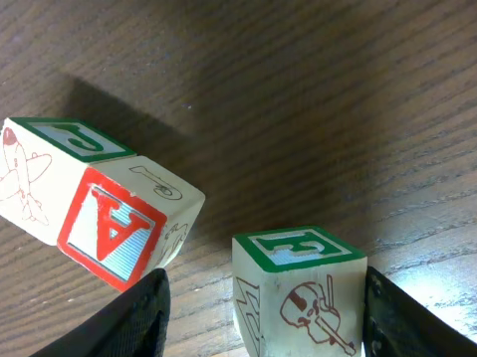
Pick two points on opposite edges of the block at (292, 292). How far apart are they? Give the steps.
Physical size ≈ 4.0 cm
Edges: (233, 292), (363, 292)
Size in the image = 363 - 233 = 130 px
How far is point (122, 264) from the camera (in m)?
0.10
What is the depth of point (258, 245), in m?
0.10
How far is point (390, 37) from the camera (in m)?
0.10
